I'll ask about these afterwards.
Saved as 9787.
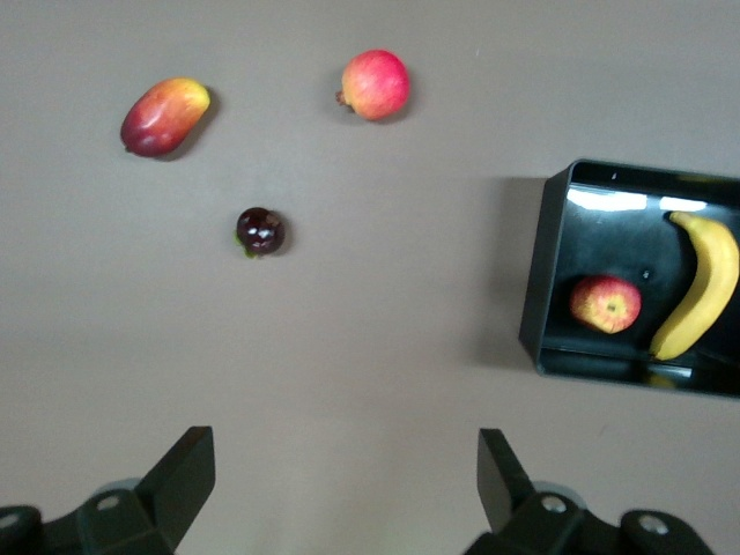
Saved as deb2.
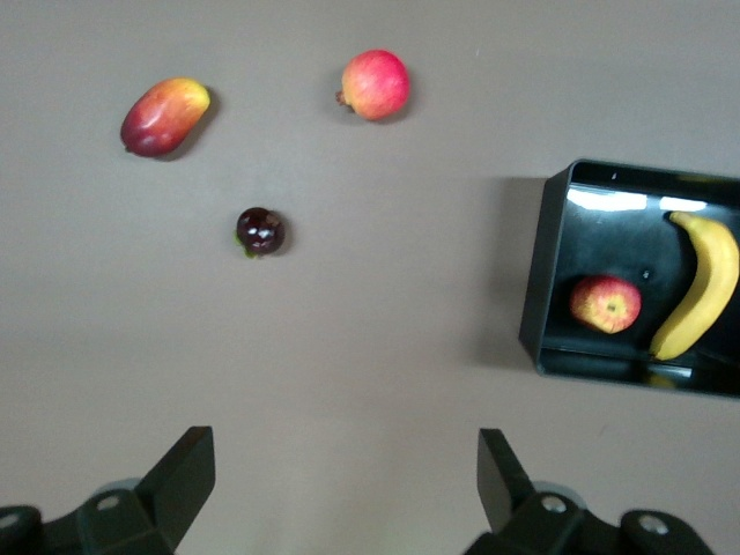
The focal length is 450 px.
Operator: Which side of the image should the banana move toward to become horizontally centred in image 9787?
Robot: left
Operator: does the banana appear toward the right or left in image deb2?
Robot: right
